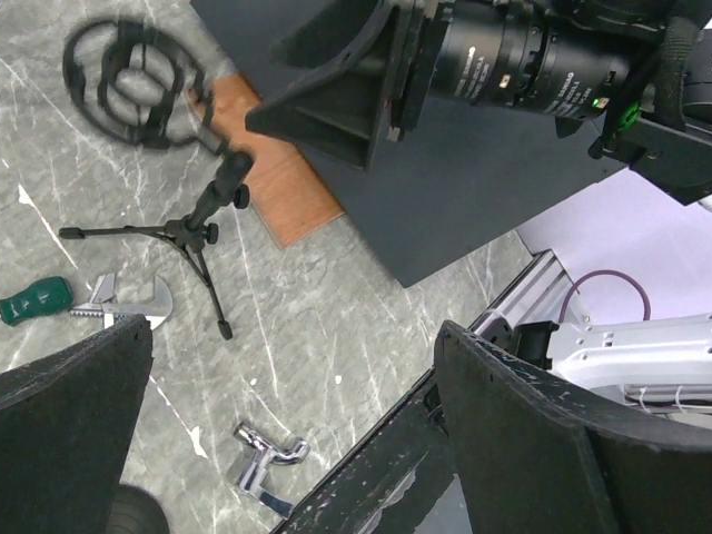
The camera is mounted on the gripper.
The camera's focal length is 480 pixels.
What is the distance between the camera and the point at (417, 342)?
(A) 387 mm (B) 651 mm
(B)
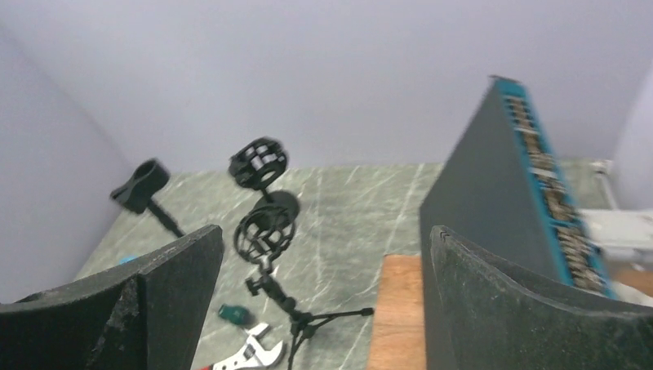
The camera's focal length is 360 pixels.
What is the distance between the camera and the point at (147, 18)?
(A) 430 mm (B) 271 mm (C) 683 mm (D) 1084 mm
(C)
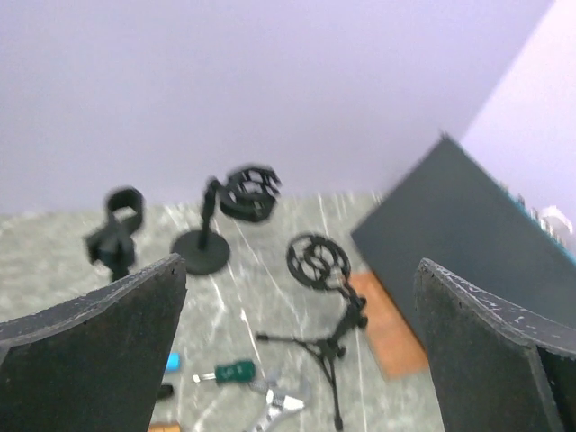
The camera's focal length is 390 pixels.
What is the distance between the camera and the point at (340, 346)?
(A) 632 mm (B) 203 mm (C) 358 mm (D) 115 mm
(A)
